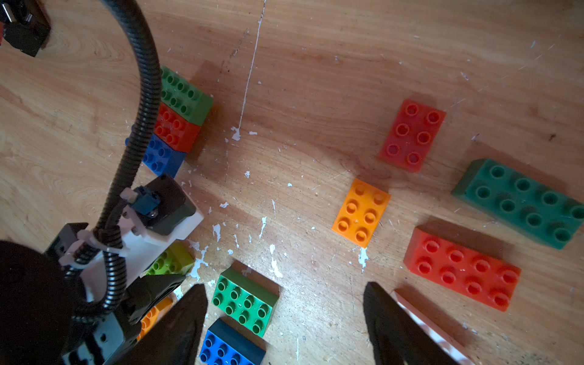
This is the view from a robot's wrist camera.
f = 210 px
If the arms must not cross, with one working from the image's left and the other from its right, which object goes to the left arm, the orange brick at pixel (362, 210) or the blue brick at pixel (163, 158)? The blue brick
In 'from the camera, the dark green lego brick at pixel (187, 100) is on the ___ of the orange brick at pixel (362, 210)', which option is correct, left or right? Left
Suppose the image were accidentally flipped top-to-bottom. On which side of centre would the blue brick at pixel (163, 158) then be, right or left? Left
